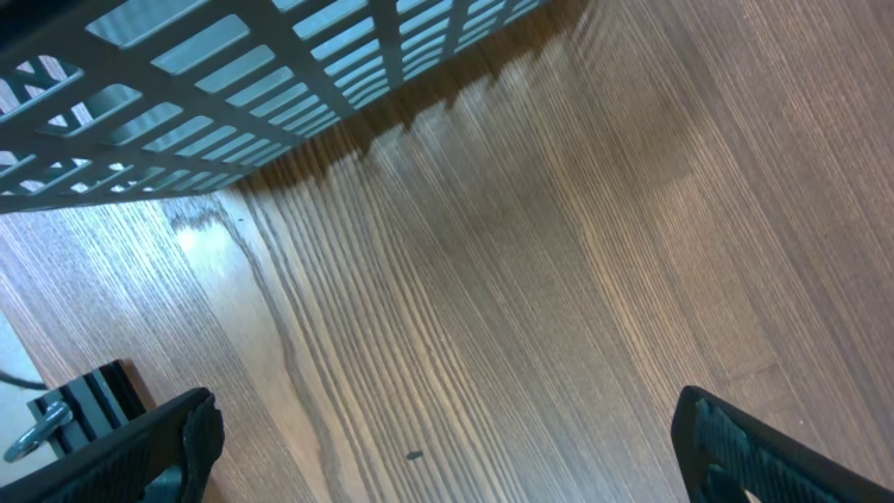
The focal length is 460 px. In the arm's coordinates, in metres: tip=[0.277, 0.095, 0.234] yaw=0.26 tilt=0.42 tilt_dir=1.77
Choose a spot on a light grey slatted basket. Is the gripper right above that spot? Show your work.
Light grey slatted basket: at (162, 91)
Where the gripper would land: (437, 287)
Gap right in the picture ≈ -0.085 m
Gap up in the picture ≈ 0.081 m
Picture right, in the arm's axes = (cos(yaw), sin(yaw)) = (cos(0.26), sin(0.26)) = (0.966, 0.257)
Picture up, in the arm's axes = (-sin(yaw), cos(yaw)) = (-0.257, 0.966)
Move = gap right · picture right + gap up · picture up = -0.085 · (0.966, 0.257) + 0.081 · (-0.257, 0.966) = (-0.103, 0.056) m
Goal = tip + move = (0.277, 0.095) + (-0.103, 0.056) = (0.174, 0.151) m
Distance to move = √((-0.103)² + 0.056²) = 0.117 m
Lined up (within 0.02 m)? 0.117 ≥ 0.02, so no
